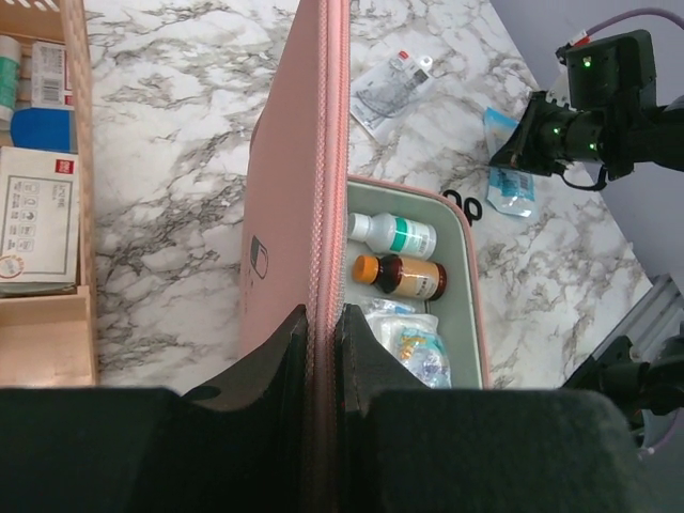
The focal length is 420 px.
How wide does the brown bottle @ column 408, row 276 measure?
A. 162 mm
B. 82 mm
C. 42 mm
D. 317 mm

C. 42 mm

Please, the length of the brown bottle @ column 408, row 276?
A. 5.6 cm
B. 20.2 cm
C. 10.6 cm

C. 10.6 cm

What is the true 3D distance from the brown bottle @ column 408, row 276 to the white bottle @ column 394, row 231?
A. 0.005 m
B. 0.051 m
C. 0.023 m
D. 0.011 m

B. 0.051 m

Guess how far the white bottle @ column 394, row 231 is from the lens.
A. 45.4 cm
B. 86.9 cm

A. 45.4 cm

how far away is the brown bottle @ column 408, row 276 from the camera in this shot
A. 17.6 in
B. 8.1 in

A. 17.6 in

